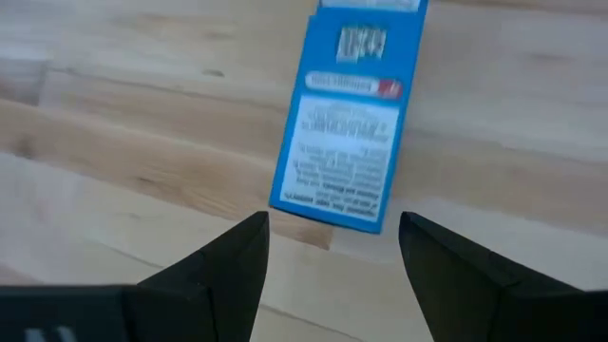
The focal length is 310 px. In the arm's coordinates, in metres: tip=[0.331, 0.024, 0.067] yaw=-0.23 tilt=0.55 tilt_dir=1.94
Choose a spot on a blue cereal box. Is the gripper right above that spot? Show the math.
Blue cereal box: at (336, 162)
Going straight down, the gripper lands at: (336, 225)
Gap right in the image ~ 0.000 m
Gap up in the image ~ 0.023 m
Image right, in the arm's axes = (cos(yaw), sin(yaw)) = (cos(-0.23), sin(-0.23)) = (0.974, -0.228)
Image up, in the arm's axes = (-sin(yaw), cos(yaw)) = (0.228, 0.974)
Move = gap right * image right + gap up * image up = 0.000 * (0.974, -0.228) + 0.023 * (0.228, 0.974) = (0.005, 0.022) m
New position = tip + move = (0.331, 0.024) + (0.005, 0.022) = (0.336, 0.046) m
Length of the move = sqrt(0.005**2 + 0.022**2) = 0.023 m
Lined up (within 0.02 m)? 0.023 >= 0.02, so no
